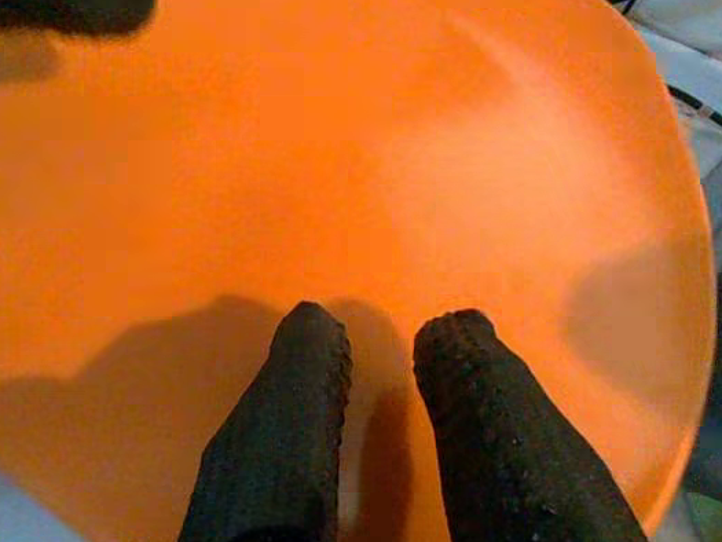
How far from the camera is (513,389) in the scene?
7.1cm

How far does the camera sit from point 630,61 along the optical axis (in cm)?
18.0

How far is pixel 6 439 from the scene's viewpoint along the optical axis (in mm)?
81

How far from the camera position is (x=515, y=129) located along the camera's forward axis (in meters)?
0.17

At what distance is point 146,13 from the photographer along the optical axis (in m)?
0.11

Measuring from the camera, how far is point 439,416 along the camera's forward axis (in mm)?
84

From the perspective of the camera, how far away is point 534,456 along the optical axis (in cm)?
6.3

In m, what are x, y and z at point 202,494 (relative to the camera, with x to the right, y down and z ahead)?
(-0.018, 0.025, 0.060)

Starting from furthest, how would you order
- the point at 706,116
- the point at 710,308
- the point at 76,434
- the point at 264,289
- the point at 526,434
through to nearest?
1. the point at 706,116
2. the point at 710,308
3. the point at 264,289
4. the point at 76,434
5. the point at 526,434

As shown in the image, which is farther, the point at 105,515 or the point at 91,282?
the point at 91,282

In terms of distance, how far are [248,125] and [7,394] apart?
80 mm

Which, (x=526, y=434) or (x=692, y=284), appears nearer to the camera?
(x=526, y=434)

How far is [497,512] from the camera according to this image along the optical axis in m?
0.06

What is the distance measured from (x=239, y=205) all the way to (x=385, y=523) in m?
0.07

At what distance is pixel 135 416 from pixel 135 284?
2.7 cm

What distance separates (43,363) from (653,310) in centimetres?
14.1

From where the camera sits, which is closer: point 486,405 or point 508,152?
point 486,405

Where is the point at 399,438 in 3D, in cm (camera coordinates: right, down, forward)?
(0.7, 3.1, 10.2)

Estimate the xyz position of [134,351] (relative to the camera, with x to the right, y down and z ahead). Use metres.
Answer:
(-0.042, 0.015, 0.101)

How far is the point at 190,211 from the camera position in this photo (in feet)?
0.39

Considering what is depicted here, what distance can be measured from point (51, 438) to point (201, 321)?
3.3 centimetres

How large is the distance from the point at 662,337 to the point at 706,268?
0.03 m

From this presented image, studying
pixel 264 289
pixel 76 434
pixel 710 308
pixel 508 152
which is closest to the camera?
pixel 76 434
